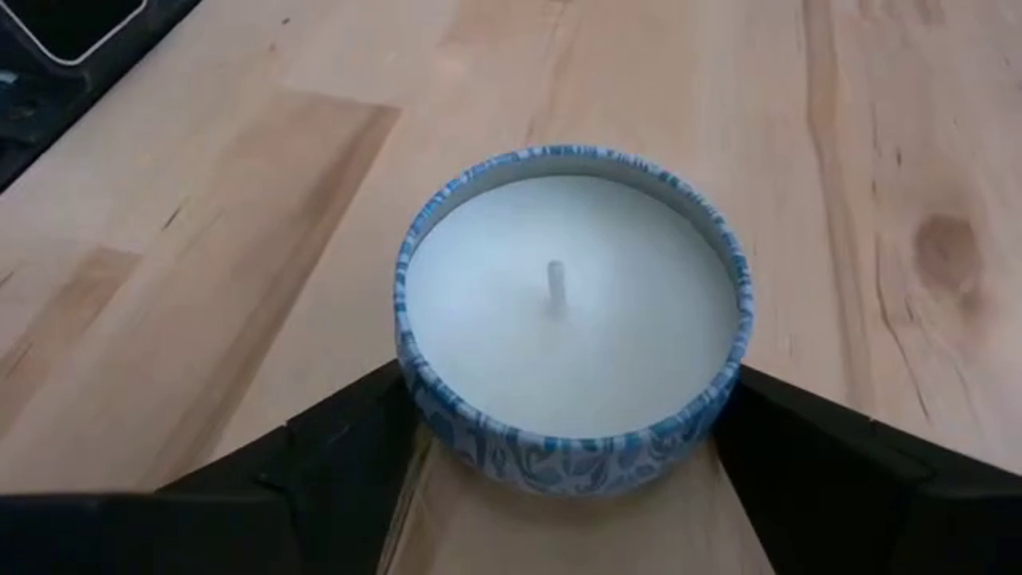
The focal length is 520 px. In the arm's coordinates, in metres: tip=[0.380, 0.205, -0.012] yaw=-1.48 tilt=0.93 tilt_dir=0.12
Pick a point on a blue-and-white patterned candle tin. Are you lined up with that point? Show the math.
Blue-and-white patterned candle tin: at (572, 285)
Where the gripper would land, going straight down: (571, 375)
Error right in the image ≈ 0.000 m
Error up in the image ≈ 0.009 m
Image right, in the arm's axes = (cos(yaw), sin(yaw)) = (cos(-1.48), sin(-1.48)) = (0.091, -0.996)
Image up, in the arm's axes = (-sin(yaw), cos(yaw)) = (0.996, 0.091)
Move = error right × image right + error up × image up = 0.000 × (0.091, -0.996) + 0.009 × (0.996, 0.091) = (0.009, 0.001) m
New position = tip + move = (0.380, 0.205) + (0.009, 0.001) = (0.389, 0.206) m
Distance to move = √(0.009² + 0.001²) = 0.009 m
Lined up (within 0.02 m)? 0.009 < 0.02, so yes
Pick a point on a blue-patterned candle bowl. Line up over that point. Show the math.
Blue-patterned candle bowl: at (554, 465)
Where the gripper would land, going straight down: (571, 375)
Error right in the image ≈ -0.004 m
Error up in the image ≈ -0.024 m
Image right, in the arm's axes = (cos(yaw), sin(yaw)) = (cos(-1.48), sin(-1.48)) = (0.091, -0.996)
Image up, in the arm's axes = (-sin(yaw), cos(yaw)) = (0.996, 0.091)
Move = error right × image right + error up × image up = -0.004 × (0.091, -0.996) + (-0.024) × (0.996, 0.091) = (-0.024, 0.002) m
New position = tip + move = (0.380, 0.205) + (-0.024, 0.002) = (0.356, 0.207) m
Distance to move = √((-0.024)² + 0.002²) = 0.024 m
Already lined up (within 0.02 m)? 0.024 ≥ 0.02, so no
